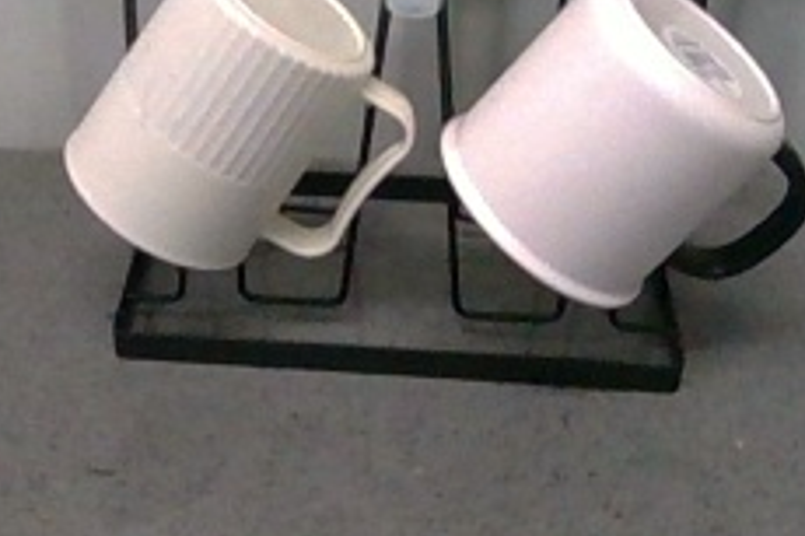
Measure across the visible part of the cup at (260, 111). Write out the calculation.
Actual size ≈ 11.4 cm
Endpoints: (163, 256), (335, 1)
Size in the image = √((335 - 163)² + (256 - 1)²) = 308 px
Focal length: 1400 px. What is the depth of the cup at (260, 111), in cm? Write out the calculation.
Distance from the camera = focal length · actual size / size in the image = 1400 · 11.4 / 308 = 51.8 cm
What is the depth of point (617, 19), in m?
0.47
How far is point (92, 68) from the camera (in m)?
0.68
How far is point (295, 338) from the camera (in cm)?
56.6
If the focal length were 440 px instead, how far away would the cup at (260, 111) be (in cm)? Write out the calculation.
Distance from the camera = focal length · actual size / size in the image = 440 · 11.4 / 308 = 16.3 cm
